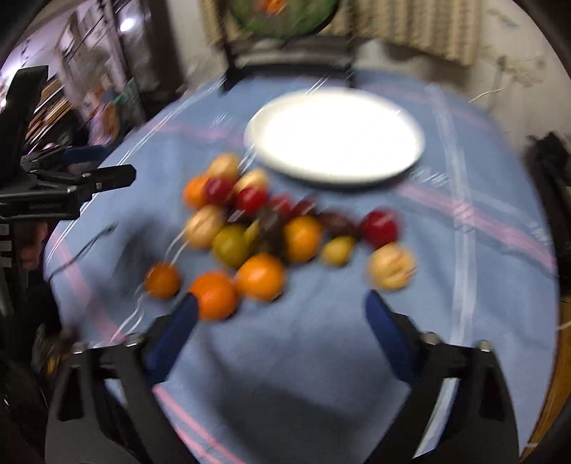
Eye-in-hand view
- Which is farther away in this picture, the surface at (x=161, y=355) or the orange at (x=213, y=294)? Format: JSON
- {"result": "orange at (x=213, y=294)"}
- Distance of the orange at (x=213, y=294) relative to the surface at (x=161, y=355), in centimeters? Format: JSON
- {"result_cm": 10.7}
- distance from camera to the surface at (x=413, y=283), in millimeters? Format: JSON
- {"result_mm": 179}
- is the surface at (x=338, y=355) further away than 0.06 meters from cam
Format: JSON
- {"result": true}
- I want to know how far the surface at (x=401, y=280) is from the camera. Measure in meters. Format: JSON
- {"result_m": 0.166}
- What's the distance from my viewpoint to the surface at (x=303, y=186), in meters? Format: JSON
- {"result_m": 0.264}
